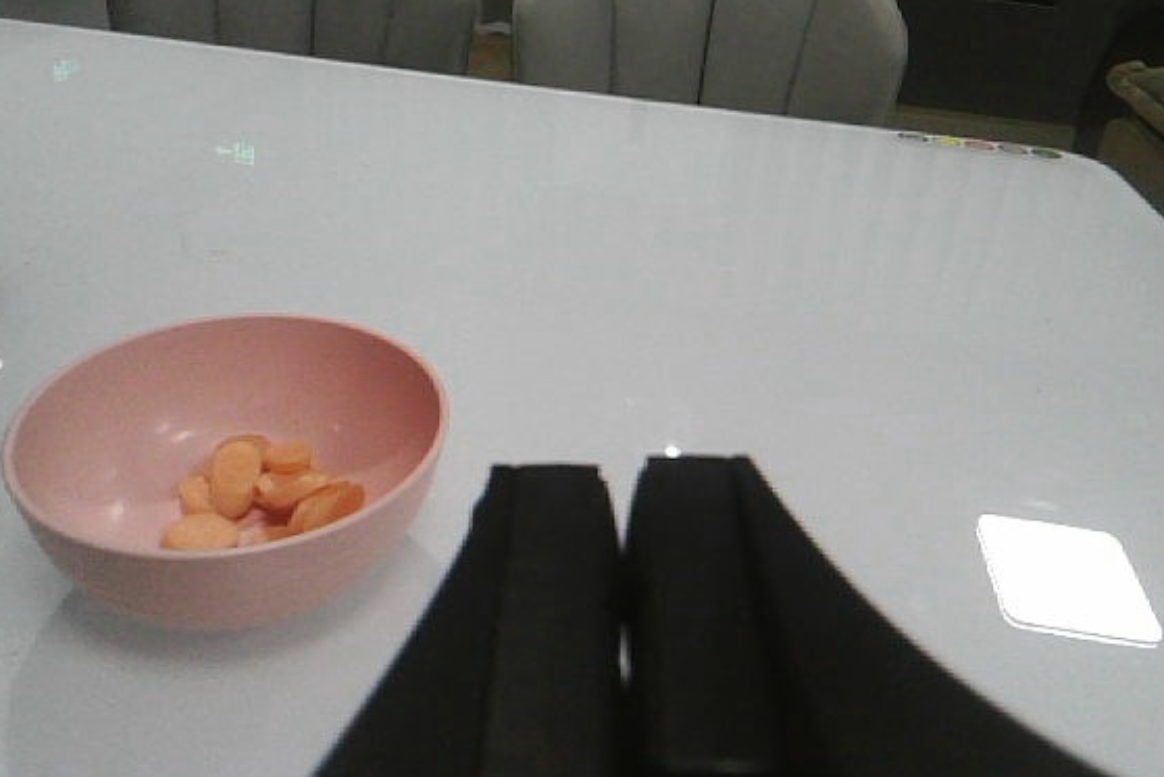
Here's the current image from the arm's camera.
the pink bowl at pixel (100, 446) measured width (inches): 4.7
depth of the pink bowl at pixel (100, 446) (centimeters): 34.9
